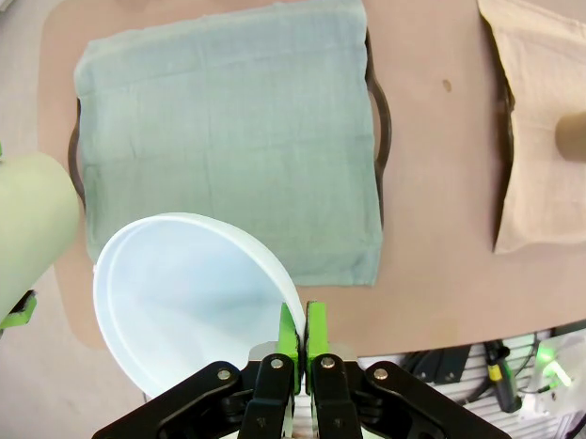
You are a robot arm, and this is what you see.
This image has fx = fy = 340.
Is point (126, 433) in front of point (483, 279), as seen from the camera?
yes

Which is the more faraway one, point (175, 139) or the light blue bowl at pixel (181, 295)?
point (175, 139)

What distance separates point (495, 342) from the camera? (in millimeters)
556

Say how much deeper point (436, 258) sits than point (213, 388). (in millimeters)
324

